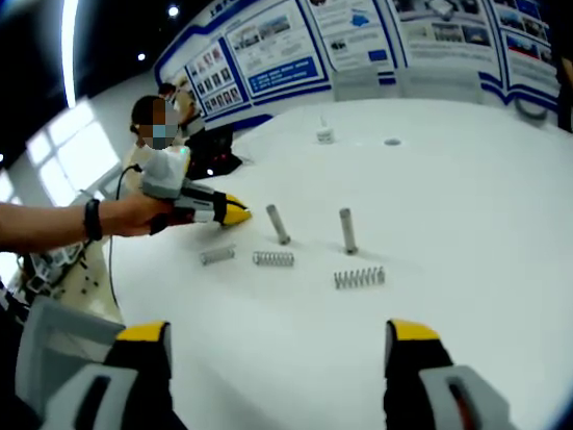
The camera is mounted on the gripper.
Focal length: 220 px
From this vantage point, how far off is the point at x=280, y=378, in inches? I'd estimate 6 inches.
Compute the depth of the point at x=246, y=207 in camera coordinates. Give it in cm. Approximately 38 centimeters.
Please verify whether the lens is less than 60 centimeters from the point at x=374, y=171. yes
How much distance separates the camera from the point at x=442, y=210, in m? 0.24 meters or so.
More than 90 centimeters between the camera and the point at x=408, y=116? no
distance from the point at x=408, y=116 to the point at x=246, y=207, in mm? Looks like 589 millimeters.
